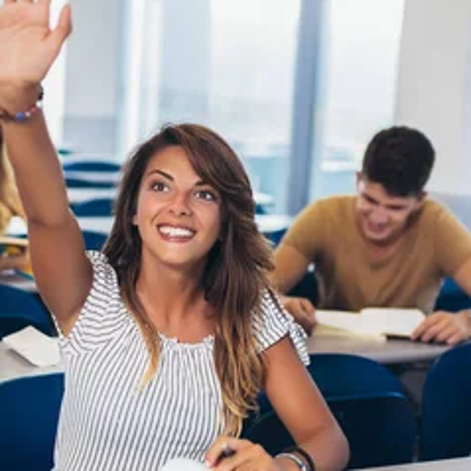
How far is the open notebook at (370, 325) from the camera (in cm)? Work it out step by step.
Edge pixels: (316, 320), (423, 320)
Physical span: about 30.0 cm
Apparent span = 423 - 316 = 107 px
Focal length: about 1110 px
Depth = focal length * physical span / apparent span = 1110 * 30.0 / 107 = 311.2 cm
